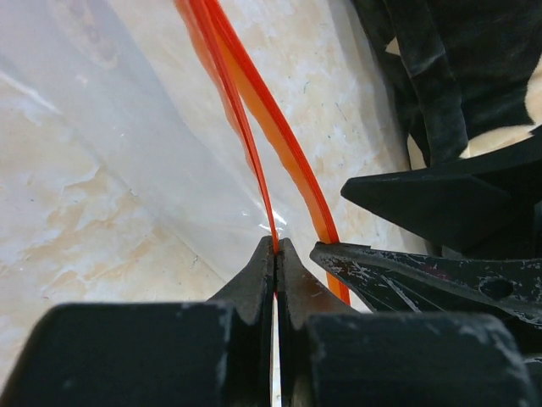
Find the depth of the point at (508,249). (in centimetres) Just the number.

15.6

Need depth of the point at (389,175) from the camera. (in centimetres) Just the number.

17.4

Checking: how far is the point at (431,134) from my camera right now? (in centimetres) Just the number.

36.2

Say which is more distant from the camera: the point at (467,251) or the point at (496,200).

point at (467,251)

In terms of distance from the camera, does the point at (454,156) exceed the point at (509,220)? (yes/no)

Yes

